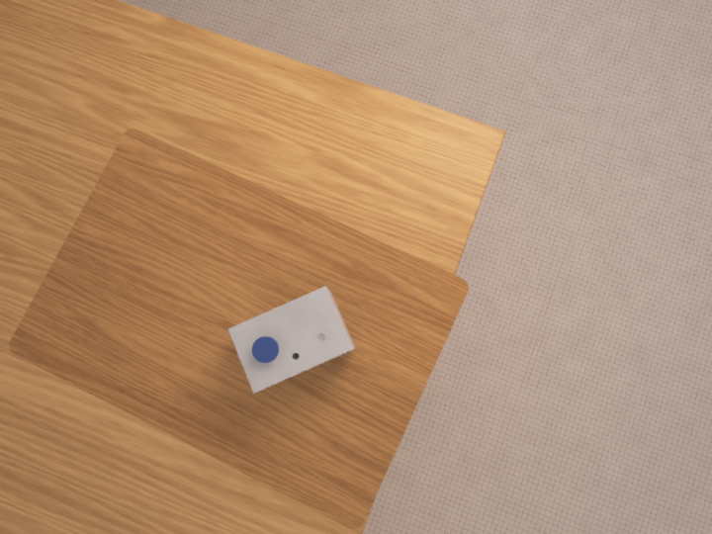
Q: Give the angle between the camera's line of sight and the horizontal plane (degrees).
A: 82 degrees
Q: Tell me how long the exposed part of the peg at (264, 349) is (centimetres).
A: 0.8 centimetres
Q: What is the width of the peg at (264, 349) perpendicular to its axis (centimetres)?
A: 3.0 centimetres
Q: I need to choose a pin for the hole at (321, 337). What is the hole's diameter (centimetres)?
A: 0.9 centimetres
